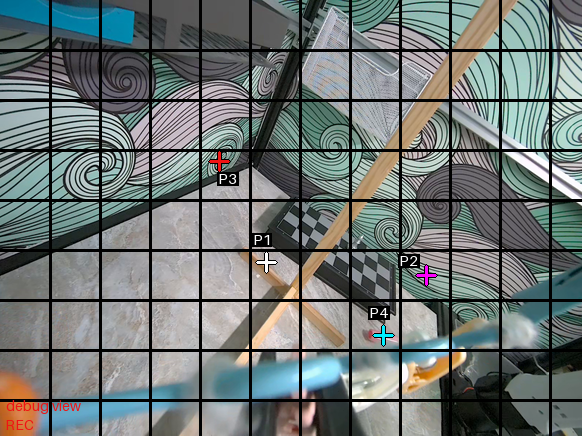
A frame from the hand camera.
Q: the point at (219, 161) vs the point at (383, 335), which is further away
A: The point at (219, 161).
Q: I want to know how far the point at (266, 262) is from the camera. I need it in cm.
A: Approximately 56cm.
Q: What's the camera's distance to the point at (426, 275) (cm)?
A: Approximately 76cm.
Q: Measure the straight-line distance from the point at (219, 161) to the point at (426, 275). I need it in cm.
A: Approximately 71cm.
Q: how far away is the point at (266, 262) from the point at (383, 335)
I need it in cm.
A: Approximately 30cm.
